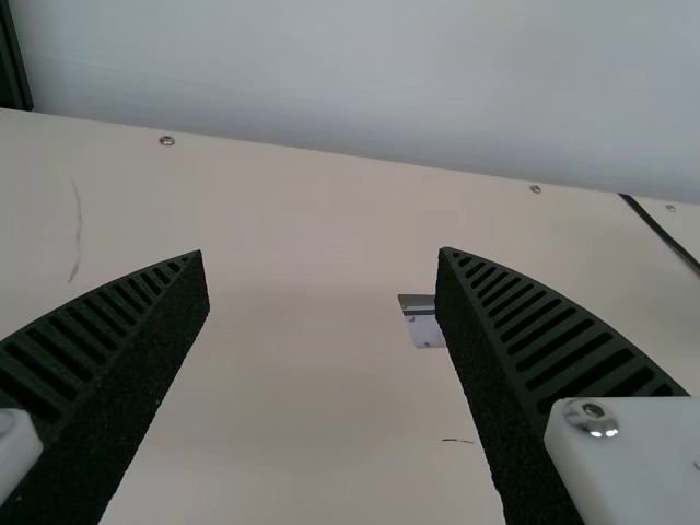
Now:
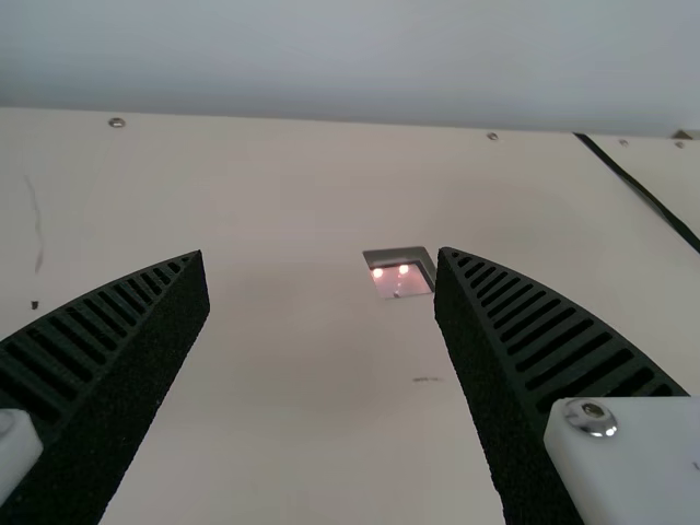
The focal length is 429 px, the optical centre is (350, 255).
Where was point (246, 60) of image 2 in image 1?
[298, 92]
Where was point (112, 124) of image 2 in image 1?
[162, 141]
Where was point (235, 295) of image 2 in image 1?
[264, 327]
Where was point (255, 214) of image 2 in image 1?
[291, 245]
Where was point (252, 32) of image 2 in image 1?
[307, 66]
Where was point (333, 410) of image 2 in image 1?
[353, 463]
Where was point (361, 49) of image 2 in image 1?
[411, 92]
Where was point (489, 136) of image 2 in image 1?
[532, 188]
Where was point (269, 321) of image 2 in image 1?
[295, 357]
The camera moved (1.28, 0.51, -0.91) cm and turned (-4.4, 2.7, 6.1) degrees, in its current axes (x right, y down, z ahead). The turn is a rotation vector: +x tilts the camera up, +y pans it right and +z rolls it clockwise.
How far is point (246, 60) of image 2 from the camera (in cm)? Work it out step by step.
Match in image 1: (298, 92)
Lens distortion: small
With the camera's turn undone = (298, 92) rotated by (4.4, -2.7, -6.1) degrees = (256, 60)
Shift in x = 256 - 246 = 10 px
Pixels from centre = 256 - 350 = -94 px
Depth = (focal length * move right - pixels from centre * move ahead) / shift = (429 * 1.28 - (-94) * (-0.91)) / 10 = (549.12 - 85.54) / 10 = 463.58 / 10 = 46.4 cm
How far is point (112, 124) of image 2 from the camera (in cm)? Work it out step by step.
Match in image 1: (162, 141)
Lens distortion: small
With the camera's turn undone = (162, 141) rotated by (4.4, -2.7, -6.1) degrees = (119, 125)
Shift in x = 119 - 112 = 7 px, too small to triangulate
Estimated depth ≈ 40.1 cm
